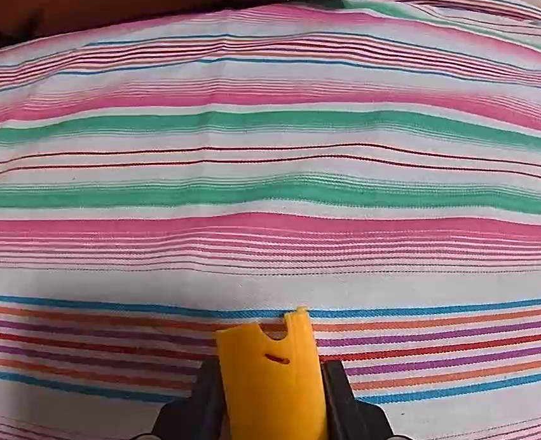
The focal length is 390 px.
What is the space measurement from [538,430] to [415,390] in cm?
5.3

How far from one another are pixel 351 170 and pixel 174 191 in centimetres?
7.4

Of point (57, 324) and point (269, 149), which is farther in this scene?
point (269, 149)

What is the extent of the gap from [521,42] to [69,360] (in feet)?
1.193

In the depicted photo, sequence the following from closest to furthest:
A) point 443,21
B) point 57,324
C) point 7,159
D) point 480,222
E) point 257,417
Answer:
point 257,417
point 57,324
point 480,222
point 7,159
point 443,21

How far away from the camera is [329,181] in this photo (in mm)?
160

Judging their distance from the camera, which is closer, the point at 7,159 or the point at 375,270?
the point at 375,270

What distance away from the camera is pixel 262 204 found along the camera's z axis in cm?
15.3

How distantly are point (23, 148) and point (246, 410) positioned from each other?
17.4 cm

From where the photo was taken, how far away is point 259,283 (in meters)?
0.134

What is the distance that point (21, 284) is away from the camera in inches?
5.17

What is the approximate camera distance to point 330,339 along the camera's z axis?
12.3 cm

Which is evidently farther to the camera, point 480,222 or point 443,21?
point 443,21

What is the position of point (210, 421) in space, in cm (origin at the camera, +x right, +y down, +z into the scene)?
(-1.4, 4.6, 8.1)

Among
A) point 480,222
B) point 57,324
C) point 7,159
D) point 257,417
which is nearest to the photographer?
point 257,417

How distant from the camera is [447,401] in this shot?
0.359 ft

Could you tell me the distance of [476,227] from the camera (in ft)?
0.486

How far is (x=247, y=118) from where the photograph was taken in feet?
0.598

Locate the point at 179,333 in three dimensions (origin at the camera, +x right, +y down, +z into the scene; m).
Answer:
(-0.030, 0.037, 0.123)

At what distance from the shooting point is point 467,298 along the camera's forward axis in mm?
131

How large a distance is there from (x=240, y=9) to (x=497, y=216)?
0.212m

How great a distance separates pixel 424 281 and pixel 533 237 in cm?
6.4

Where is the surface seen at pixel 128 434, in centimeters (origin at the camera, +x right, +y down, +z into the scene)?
(-4.5, 6.5, 10.2)
